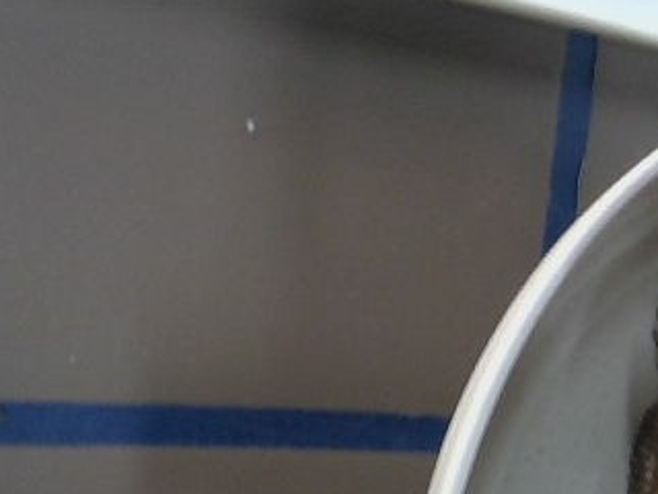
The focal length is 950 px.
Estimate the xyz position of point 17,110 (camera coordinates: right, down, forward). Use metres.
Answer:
(-0.068, -0.030, 0.211)

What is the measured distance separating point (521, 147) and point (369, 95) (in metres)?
0.04

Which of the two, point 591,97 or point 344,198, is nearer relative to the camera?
point 344,198

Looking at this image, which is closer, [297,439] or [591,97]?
[297,439]

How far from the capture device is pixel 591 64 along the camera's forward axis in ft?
0.84

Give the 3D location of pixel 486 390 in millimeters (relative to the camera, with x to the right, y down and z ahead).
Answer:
(28, 26, 170)

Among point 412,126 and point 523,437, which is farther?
point 412,126

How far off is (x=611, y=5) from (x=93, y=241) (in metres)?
0.15

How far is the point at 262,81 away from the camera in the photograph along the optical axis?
0.23 meters

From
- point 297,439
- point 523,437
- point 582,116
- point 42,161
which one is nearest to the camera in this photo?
point 523,437

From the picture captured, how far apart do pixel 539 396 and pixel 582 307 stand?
0.02 m

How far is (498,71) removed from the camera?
9.71 inches

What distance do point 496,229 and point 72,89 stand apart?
0.11 m

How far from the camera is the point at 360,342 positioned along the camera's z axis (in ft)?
0.78

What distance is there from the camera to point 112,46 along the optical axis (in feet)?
0.71

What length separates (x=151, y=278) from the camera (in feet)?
0.73

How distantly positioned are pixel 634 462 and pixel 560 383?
0.078ft

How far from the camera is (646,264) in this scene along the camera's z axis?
0.626 ft

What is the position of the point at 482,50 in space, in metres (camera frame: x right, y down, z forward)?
(0.039, -0.049, 0.245)

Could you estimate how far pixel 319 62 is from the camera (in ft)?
0.76

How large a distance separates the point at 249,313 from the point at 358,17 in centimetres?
7.6

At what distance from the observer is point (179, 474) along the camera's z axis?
22.5 cm

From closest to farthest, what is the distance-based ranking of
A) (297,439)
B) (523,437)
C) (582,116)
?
(523,437) < (297,439) < (582,116)
